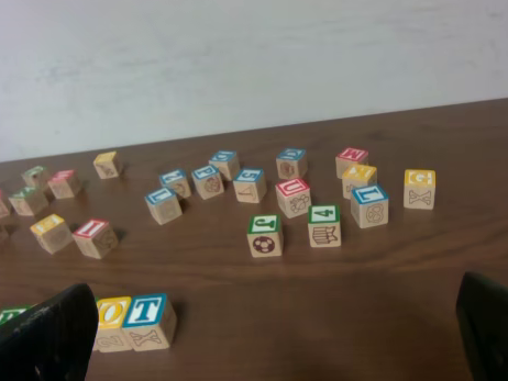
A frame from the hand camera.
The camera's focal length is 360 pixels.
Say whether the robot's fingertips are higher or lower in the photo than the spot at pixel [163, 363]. higher
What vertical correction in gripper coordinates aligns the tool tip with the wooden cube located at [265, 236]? down 12 cm
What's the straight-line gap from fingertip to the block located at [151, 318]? 21 cm
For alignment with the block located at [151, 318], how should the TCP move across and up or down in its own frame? left 9 cm; down 13 cm
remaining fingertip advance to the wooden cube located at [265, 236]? 21 cm
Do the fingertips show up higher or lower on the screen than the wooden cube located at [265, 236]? lower
